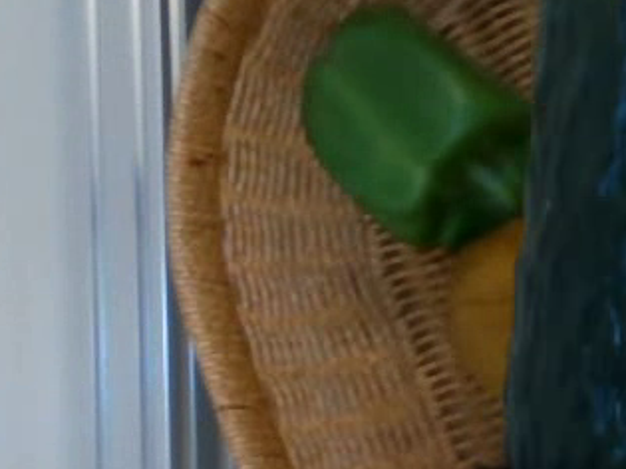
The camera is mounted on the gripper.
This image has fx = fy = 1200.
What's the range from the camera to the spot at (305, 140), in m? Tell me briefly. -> In this image, the depth of the spot at (305, 140) is roughly 0.489 meters.
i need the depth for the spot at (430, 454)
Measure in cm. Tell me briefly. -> From the viewpoint of this photo, the spot at (430, 454) is 46.2 centimeters away.
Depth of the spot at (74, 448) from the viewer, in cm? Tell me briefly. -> Looking through the camera, the spot at (74, 448) is about 61.3 centimeters away.
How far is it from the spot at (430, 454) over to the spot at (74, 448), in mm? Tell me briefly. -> Between the spot at (430, 454) and the spot at (74, 448), the distance is 226 millimeters.
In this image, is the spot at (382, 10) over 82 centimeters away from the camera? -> No
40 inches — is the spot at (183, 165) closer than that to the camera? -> Yes
